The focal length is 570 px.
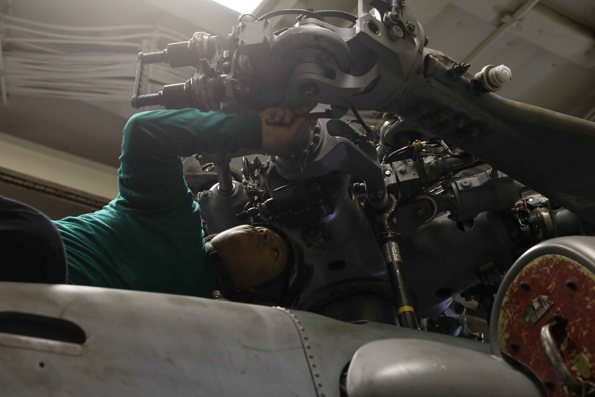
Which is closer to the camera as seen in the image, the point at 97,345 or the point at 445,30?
the point at 97,345

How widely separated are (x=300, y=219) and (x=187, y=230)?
38cm

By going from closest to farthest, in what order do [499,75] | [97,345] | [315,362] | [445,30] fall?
[97,345]
[315,362]
[499,75]
[445,30]

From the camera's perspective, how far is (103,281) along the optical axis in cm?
140

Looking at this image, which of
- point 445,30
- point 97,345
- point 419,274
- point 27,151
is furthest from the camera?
point 27,151

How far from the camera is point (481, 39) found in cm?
279

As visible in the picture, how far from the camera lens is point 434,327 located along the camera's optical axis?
2.34 meters

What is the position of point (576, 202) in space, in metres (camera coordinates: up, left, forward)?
(-0.01, -0.84, 1.72)

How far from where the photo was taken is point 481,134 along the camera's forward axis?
1.59 m

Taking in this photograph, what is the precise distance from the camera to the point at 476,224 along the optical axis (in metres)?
1.94

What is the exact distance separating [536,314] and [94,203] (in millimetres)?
2811

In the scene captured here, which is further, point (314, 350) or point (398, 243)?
point (398, 243)

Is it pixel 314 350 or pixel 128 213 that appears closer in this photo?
pixel 314 350

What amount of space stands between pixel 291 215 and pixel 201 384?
939 mm

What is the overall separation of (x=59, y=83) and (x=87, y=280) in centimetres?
181

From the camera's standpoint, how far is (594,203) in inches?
67.2

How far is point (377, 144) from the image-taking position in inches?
84.4

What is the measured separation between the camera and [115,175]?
11.7ft

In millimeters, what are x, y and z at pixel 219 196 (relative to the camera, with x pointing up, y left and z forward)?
(6, 273, 2016)

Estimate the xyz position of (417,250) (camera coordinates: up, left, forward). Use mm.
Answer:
(-175, -405, 1939)

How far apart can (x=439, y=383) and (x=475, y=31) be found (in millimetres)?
2169

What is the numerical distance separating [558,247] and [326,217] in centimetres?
90

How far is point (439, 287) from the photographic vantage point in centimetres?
195
